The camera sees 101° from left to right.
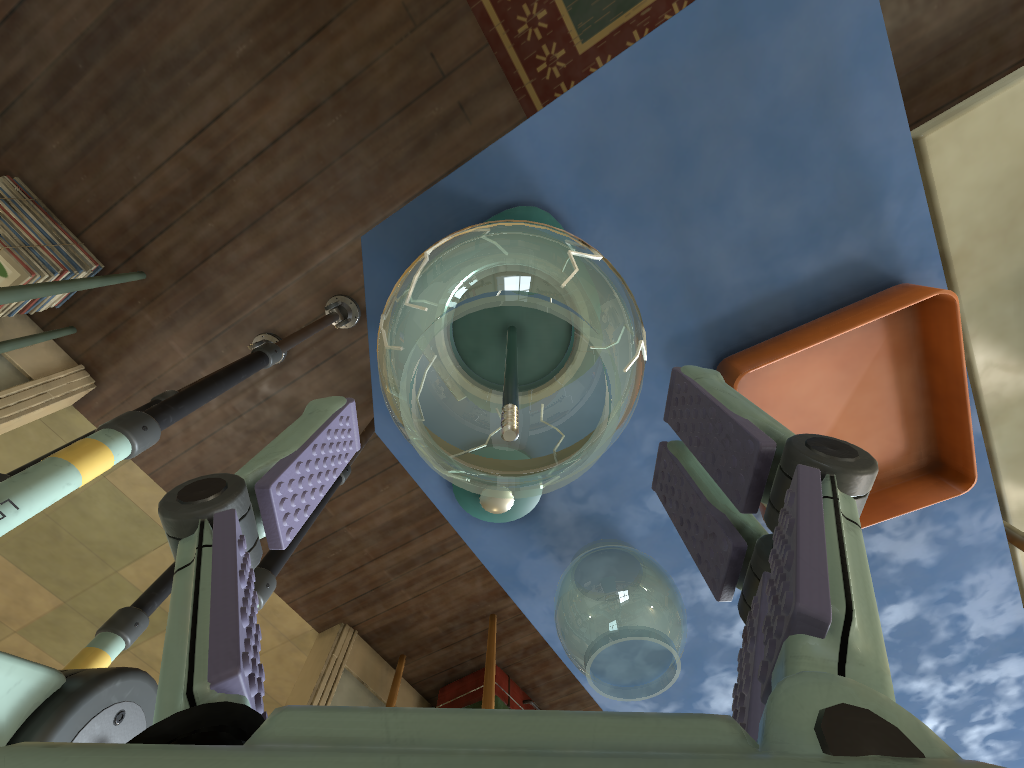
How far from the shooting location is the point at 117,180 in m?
1.094

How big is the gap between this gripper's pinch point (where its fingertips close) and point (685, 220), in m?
0.284

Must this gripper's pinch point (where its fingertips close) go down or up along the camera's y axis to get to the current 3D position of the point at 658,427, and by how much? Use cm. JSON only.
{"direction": "down", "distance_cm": 2.4}

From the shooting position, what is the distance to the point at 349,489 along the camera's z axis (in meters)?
1.438

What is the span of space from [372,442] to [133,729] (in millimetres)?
1078

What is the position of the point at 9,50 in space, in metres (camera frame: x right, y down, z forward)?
(-1.188, -0.788, 0.995)

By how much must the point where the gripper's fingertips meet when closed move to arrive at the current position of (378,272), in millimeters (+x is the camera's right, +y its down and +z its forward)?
(-109, -109, 217)

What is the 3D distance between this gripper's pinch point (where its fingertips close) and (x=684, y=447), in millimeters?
55

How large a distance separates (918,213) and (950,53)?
116.1 centimetres

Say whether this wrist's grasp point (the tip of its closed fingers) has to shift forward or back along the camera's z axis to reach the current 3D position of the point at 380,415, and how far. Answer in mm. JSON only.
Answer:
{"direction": "forward", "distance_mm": 265}

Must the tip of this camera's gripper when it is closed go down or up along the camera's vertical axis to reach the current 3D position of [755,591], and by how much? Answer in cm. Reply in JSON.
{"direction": "down", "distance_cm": 2.9}

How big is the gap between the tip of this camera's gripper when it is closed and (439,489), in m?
0.316

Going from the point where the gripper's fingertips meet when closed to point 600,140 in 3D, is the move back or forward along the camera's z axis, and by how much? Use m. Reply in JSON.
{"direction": "forward", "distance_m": 0.182}

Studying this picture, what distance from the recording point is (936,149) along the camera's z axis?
0.356m

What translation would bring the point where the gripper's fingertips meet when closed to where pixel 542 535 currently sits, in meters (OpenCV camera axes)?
(0.033, 0.143, 0.314)

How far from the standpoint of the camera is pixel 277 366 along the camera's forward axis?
127.8cm

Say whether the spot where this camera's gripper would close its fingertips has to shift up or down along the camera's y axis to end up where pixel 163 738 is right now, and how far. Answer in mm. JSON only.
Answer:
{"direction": "down", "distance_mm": 20}

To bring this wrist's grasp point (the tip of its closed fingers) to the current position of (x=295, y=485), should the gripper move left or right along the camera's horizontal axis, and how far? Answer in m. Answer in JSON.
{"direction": "left", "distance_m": 0.050}

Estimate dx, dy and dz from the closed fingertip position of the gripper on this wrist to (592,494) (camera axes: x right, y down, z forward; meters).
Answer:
(0.082, 0.095, 0.295)

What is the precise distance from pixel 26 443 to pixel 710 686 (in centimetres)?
203.8
